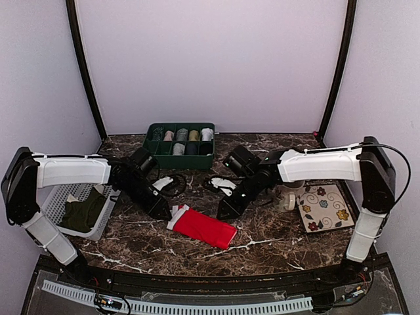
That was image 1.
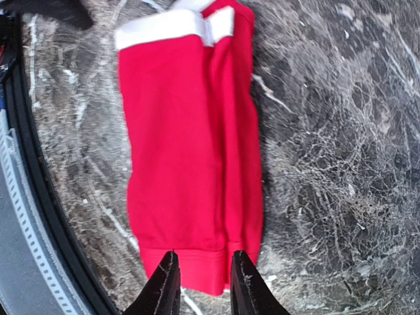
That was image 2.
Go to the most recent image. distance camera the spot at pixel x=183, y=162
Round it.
14 cm
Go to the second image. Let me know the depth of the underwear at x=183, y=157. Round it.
14 cm
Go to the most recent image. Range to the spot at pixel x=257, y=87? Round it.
15 cm
